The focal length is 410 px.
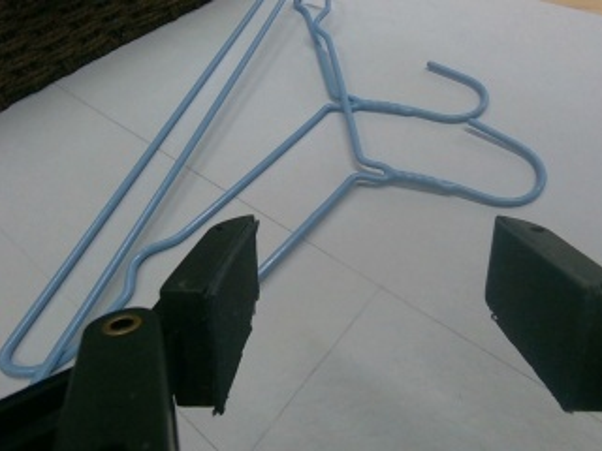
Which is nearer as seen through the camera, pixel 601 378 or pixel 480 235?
pixel 601 378

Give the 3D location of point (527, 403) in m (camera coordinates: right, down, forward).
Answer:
(0.086, 0.067, 0.147)

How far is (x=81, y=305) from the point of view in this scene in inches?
7.85

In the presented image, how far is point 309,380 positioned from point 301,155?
0.131m

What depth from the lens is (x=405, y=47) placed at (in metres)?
0.301

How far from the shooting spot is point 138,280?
0.672 feet

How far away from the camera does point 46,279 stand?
212 mm

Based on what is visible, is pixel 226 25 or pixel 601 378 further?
pixel 226 25

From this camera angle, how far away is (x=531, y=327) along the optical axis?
8.2 cm

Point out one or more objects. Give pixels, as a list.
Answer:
- hangers (356, 141)

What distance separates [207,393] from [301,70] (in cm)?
26.8

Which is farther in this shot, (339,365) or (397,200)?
(397,200)

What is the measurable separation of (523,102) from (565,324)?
22.4 centimetres

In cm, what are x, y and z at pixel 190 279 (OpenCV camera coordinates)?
(-1.9, 0.9, 7.2)

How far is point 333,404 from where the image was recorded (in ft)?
0.516

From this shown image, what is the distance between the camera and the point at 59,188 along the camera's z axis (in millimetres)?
251

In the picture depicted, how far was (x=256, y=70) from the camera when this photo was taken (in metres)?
0.304

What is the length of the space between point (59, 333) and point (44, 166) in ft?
0.399
